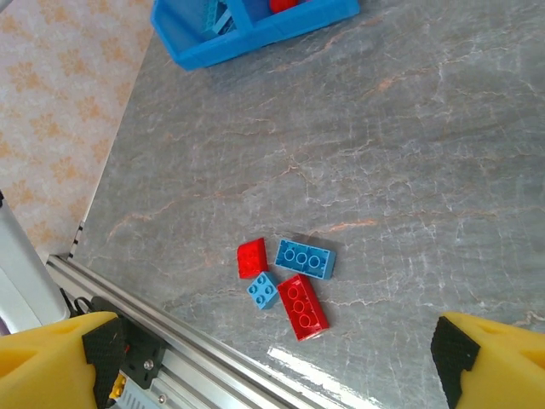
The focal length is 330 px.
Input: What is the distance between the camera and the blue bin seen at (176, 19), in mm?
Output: 539 millimeters
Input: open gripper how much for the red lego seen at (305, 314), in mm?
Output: 37 millimeters
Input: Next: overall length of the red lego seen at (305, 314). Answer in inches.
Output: 2.6 inches
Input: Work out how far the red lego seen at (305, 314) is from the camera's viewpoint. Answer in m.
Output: 0.354 meters
